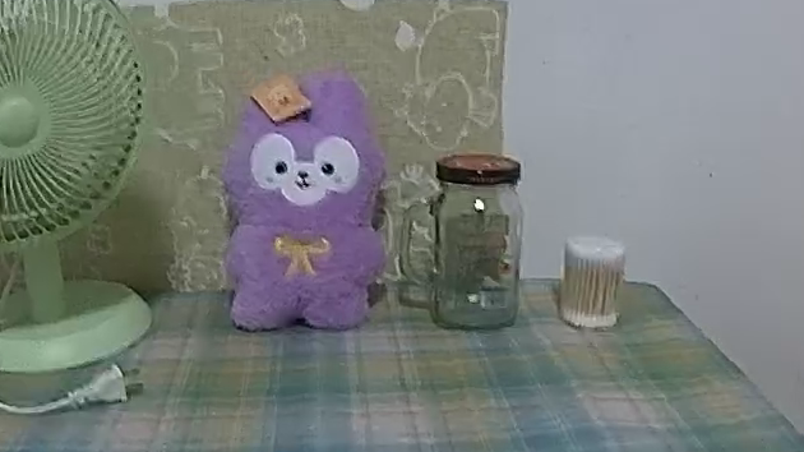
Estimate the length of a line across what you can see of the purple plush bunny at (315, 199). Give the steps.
Actual span ≈ 12.5 cm
Endpoints: (231, 201), (374, 199)
Span in the image = √((374 − 231)² + (201 − 199)²) = 143 px
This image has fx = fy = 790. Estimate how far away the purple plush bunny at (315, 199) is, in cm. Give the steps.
Depth = focal length × actual span / span in the image = 790 × 12.5 / 143 = 69.1 cm
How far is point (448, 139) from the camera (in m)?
0.734
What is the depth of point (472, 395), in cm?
56.7
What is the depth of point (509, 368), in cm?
60.7
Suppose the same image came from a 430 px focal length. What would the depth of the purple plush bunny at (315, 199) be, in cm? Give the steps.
Depth = focal length × actual span / span in the image = 430 × 12.5 / 143 = 37.6 cm
